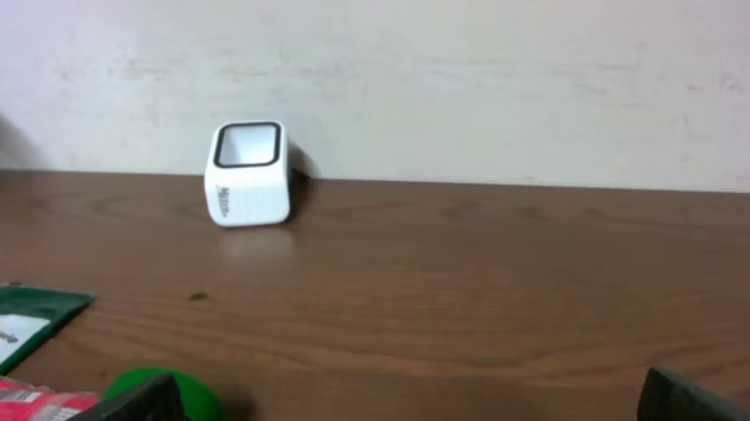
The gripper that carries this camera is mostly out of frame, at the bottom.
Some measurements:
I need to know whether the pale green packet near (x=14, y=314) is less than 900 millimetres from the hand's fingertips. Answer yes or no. yes
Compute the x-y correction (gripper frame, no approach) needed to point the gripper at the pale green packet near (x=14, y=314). 317 millimetres to the left; 129 millimetres down
